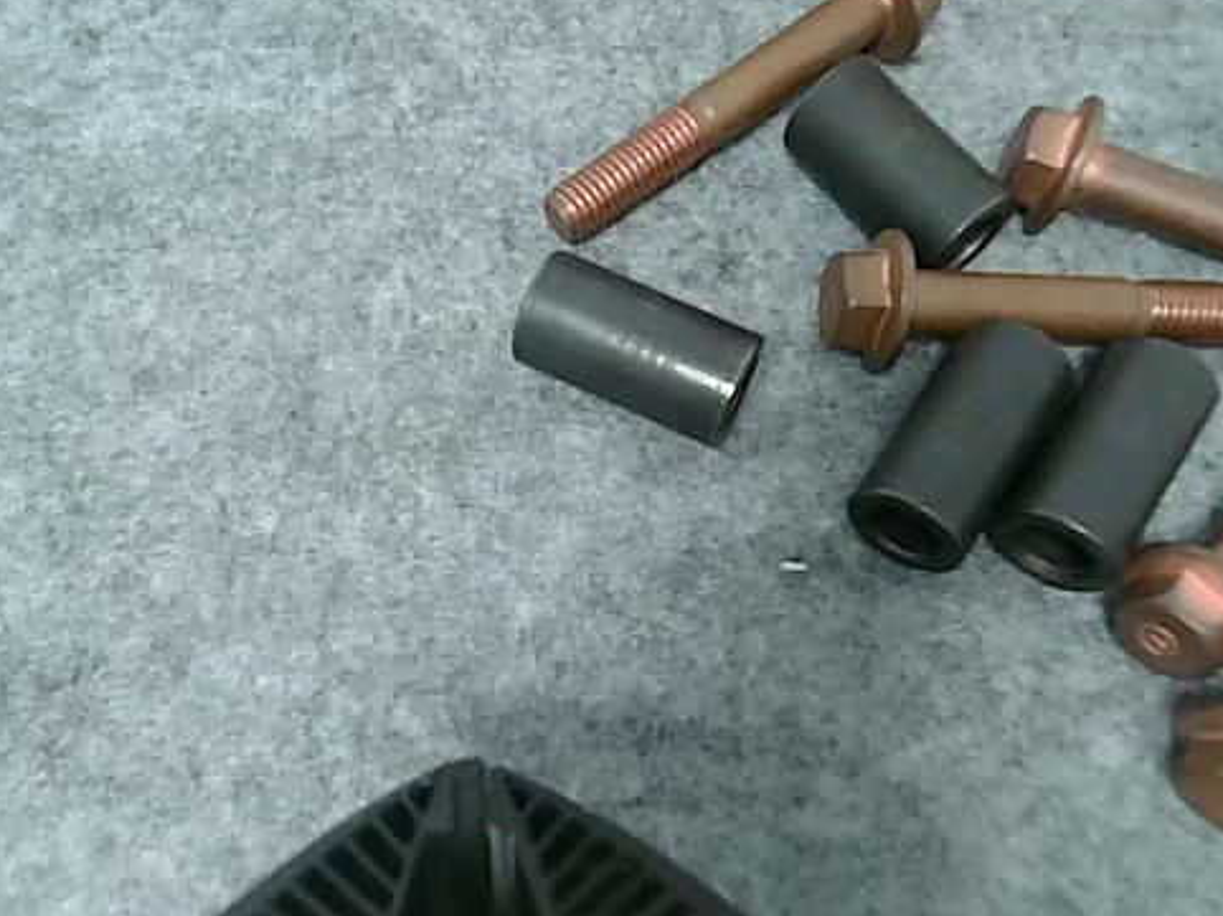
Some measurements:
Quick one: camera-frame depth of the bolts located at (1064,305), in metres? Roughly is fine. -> 0.17
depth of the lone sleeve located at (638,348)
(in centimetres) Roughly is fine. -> 16
